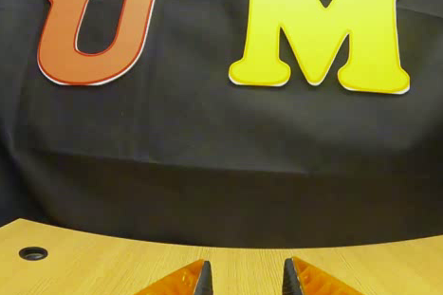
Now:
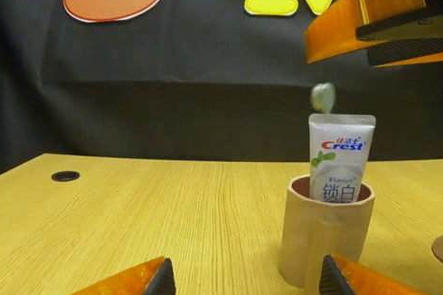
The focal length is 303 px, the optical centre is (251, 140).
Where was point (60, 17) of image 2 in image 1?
[34, 75]
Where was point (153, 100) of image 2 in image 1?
[127, 178]
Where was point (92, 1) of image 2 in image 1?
[66, 60]
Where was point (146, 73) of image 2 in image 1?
[119, 148]
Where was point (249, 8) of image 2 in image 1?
[234, 76]
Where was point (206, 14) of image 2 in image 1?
[185, 83]
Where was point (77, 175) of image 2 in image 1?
[45, 252]
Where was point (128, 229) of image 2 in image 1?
out of view
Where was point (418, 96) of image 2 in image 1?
[428, 172]
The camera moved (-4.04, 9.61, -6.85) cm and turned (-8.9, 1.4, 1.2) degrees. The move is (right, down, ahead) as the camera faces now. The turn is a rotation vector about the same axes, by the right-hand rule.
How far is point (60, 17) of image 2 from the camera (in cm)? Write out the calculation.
Same point in image 1: (34, 75)
Lens distortion: too large to triangulate
Depth ≈ 52.8 cm
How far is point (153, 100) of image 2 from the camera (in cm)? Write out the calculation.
Same point in image 1: (127, 178)
Lens distortion: too large to triangulate
Depth ≈ 59.0 cm
